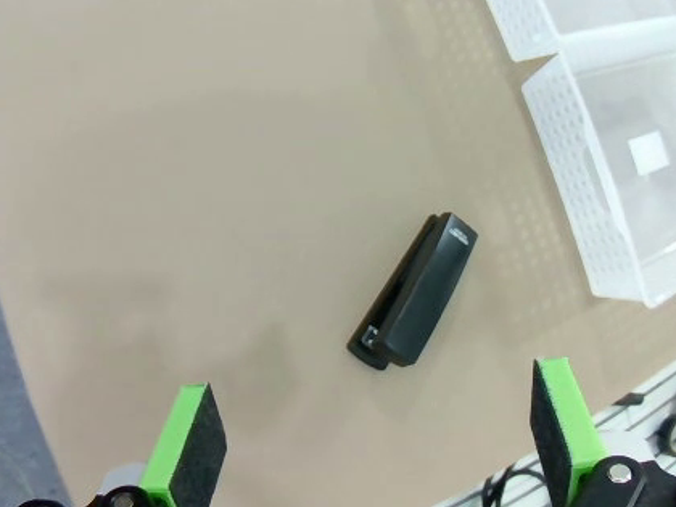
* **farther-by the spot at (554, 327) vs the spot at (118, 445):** 4.1 inches
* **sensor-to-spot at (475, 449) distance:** 17.0 inches
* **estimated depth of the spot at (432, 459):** 16.6 inches
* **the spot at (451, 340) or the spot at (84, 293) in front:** The spot at (84, 293)
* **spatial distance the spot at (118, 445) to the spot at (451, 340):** 9.9 inches
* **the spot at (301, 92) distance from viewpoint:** 16.5 inches
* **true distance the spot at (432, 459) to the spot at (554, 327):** 5.9 inches
